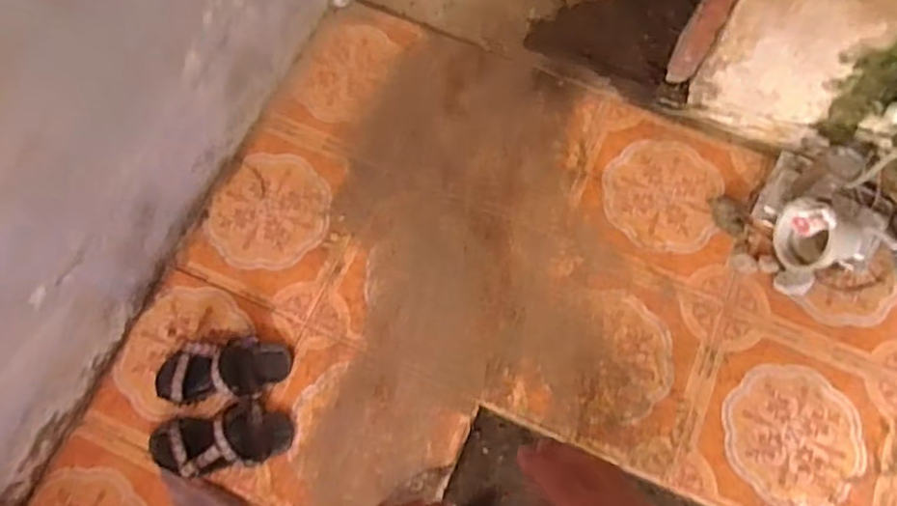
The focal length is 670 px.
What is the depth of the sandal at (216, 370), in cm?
136.8
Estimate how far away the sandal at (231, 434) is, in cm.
130.6
